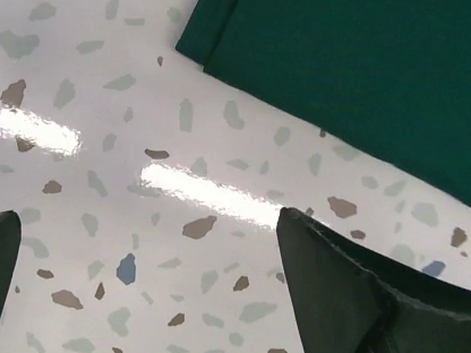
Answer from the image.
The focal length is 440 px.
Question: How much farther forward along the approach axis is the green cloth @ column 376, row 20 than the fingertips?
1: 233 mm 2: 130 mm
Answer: 2: 130 mm

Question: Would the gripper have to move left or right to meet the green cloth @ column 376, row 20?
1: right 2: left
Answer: 1: right

